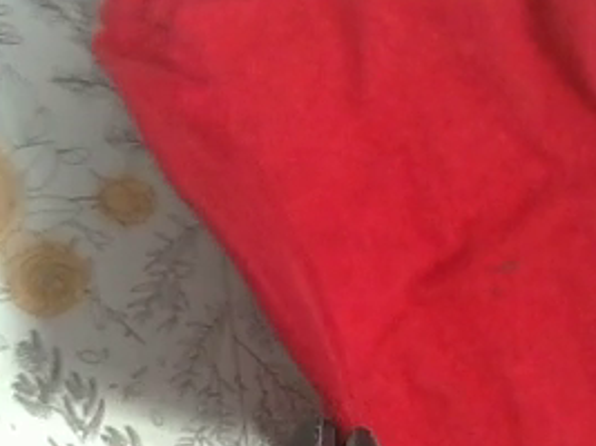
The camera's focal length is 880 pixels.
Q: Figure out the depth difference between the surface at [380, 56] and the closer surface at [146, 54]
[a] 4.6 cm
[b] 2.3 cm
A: [a] 4.6 cm
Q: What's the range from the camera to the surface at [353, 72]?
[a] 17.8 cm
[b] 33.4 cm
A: [b] 33.4 cm
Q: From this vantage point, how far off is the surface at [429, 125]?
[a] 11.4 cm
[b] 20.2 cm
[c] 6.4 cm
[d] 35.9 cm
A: [d] 35.9 cm
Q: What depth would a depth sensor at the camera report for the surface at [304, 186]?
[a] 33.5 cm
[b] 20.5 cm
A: [a] 33.5 cm
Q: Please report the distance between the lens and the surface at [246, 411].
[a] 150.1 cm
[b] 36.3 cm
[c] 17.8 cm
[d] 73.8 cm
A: [b] 36.3 cm
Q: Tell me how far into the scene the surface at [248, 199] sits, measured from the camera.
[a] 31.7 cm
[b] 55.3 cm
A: [a] 31.7 cm
